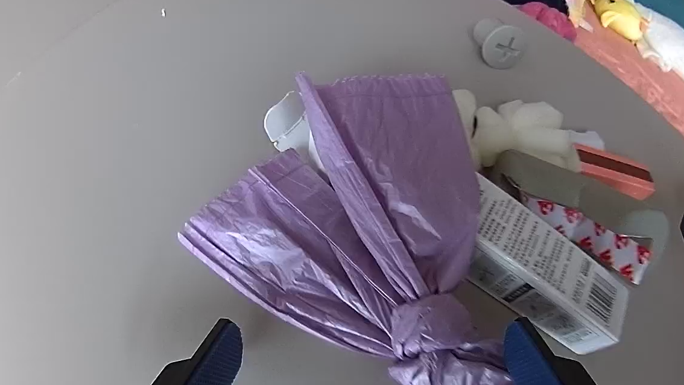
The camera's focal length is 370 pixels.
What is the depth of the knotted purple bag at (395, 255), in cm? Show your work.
Real size ≈ 8.9 cm
Edges: (345, 347), (463, 133)
Size in pixels = √((463 - 345)² + (347 - 133)²) = 244 px
Depth = focal length × real size / size in pixels = 370 × 8.9 / 244 = 13.5 cm
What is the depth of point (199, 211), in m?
0.14
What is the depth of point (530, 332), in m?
0.10
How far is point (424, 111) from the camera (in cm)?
13.7
